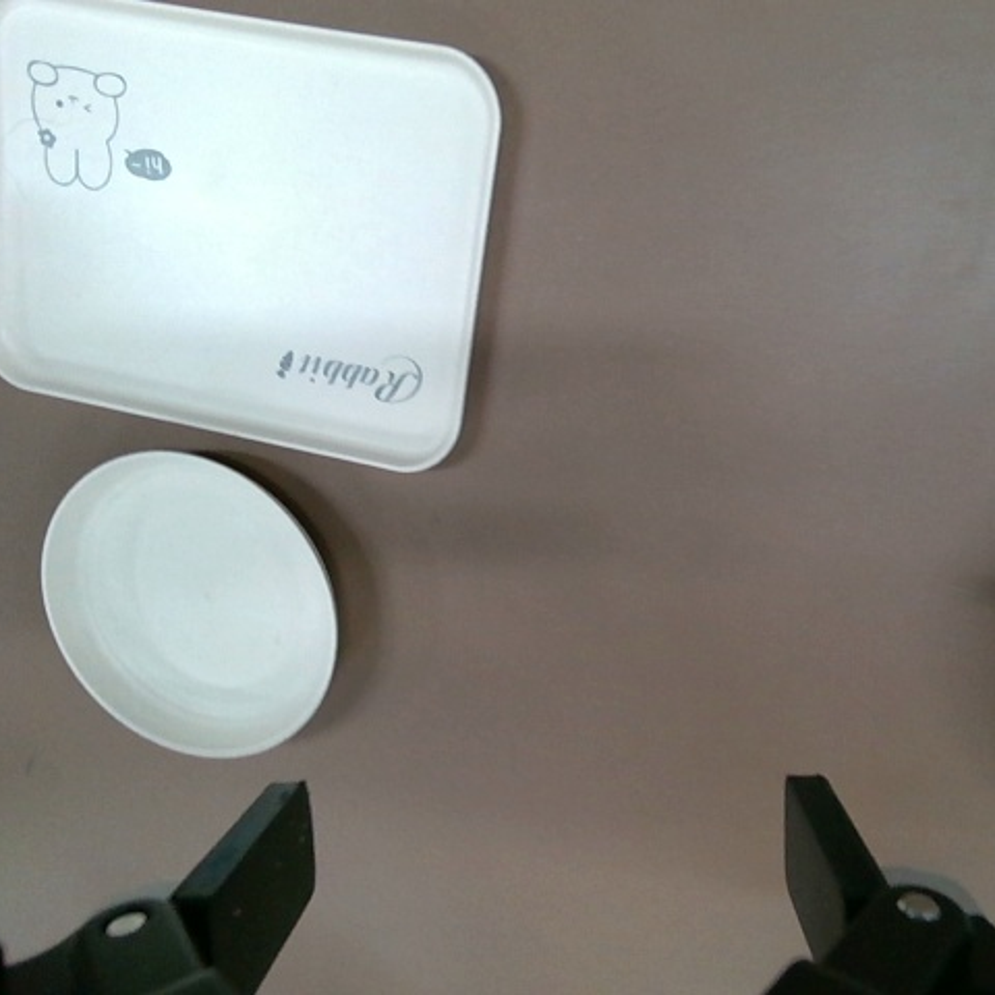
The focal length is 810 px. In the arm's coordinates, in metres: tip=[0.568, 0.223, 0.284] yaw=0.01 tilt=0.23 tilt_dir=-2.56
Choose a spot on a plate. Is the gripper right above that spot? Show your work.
Plate: pixel (189, 602)
Where the gripper would land: (678, 487)
Gap right in the image ≈ -0.310 m
Gap up in the image ≈ -0.084 m
Image right, in the arm's axes = (cos(yaw), sin(yaw)) = (cos(0.01), sin(0.01)) = (1.000, 0.010)
Image up, in the arm's axes = (-sin(yaw), cos(yaw)) = (-0.010, 1.000)
Move = gap right * image right + gap up * image up = -0.310 * (1.000, 0.010) + (-0.084) * (-0.010, 1.000) = (-0.309, -0.087) m
New position = tip + move = (0.568, 0.223) + (-0.309, -0.087) = (0.259, 0.136) m
Distance to move = sqrt((-0.309)^2 + (-0.087)^2) = 0.321 m
Lined up (within 0.02 m)? 0.321 >= 0.02, so no
